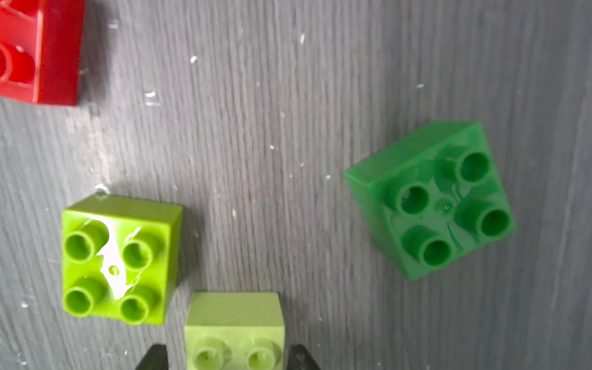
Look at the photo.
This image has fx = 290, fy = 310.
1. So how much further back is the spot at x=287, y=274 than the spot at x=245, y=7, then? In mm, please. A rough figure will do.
Around 20 millimetres deeper.
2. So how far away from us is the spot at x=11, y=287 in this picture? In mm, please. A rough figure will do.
Its depth is about 90 millimetres.
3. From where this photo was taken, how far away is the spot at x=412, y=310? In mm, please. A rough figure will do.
117 millimetres.
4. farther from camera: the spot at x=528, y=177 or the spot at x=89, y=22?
Probably the spot at x=528, y=177.
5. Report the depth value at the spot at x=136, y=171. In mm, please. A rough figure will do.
It's 90 millimetres away.
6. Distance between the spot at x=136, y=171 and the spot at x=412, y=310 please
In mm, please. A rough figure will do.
Close to 110 millimetres.
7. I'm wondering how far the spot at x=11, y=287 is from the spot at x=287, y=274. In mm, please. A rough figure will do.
roughly 104 millimetres
